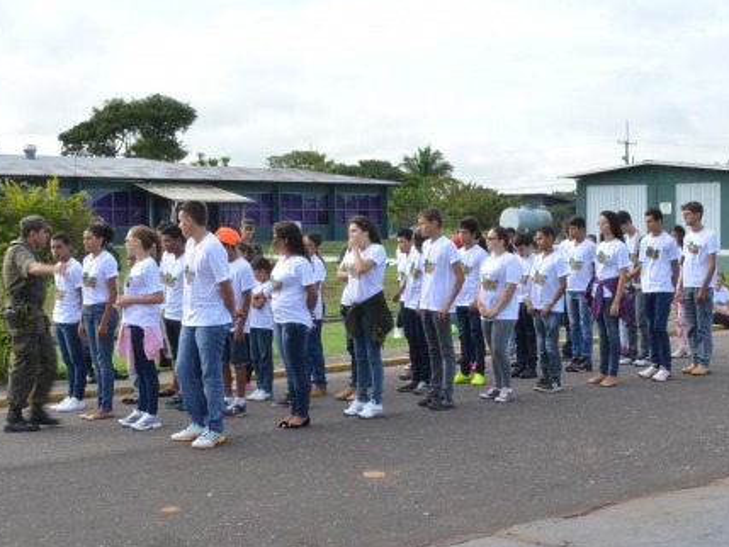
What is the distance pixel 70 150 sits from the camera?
77026 mm

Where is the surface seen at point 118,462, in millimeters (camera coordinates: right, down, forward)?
(-1803, 1388, 8152)

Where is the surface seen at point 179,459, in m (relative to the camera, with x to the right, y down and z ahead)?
(-1.37, 1.38, 8.23)

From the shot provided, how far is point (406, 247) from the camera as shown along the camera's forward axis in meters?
12.3

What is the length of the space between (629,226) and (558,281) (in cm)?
212

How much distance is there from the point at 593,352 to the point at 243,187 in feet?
125

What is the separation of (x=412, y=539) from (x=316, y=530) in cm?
57

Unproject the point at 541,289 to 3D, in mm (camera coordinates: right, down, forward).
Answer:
(1880, 172, 11677)

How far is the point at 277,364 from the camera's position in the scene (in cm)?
1343

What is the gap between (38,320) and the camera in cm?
945

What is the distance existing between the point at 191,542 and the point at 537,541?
1.91 metres

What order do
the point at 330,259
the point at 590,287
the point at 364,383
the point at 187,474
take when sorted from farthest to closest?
the point at 330,259
the point at 590,287
the point at 364,383
the point at 187,474

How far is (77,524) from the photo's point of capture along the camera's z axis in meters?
6.56

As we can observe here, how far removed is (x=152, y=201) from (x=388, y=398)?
129 feet

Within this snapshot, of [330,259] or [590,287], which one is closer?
[590,287]

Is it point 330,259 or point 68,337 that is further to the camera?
point 330,259

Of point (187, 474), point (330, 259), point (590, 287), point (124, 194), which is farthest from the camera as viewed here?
point (124, 194)

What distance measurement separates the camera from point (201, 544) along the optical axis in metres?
6.11

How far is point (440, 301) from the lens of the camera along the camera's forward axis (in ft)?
33.2

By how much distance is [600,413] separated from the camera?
9.98 meters

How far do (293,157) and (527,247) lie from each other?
2677 inches

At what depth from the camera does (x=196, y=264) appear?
8668mm
